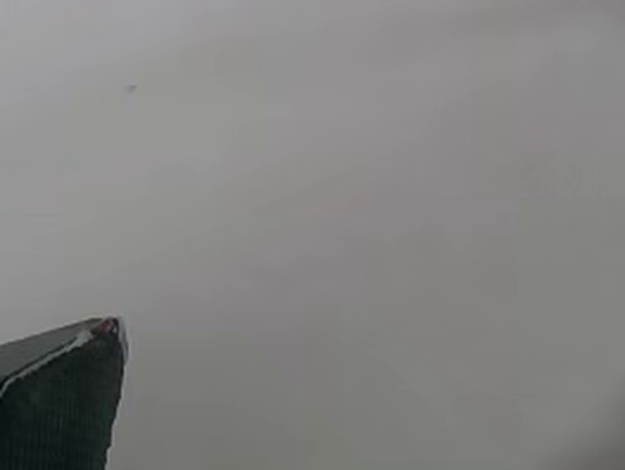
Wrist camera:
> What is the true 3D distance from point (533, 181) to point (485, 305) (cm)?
2.4 centimetres
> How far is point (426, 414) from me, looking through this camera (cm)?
11.8 centimetres
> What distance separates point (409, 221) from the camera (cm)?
13.8 centimetres
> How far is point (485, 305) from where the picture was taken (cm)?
12.7 centimetres
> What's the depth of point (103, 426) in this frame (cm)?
9.4 centimetres
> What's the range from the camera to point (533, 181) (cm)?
14.0 centimetres
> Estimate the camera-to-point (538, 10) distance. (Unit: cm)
16.6 centimetres
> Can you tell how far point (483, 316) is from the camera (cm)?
12.6 centimetres
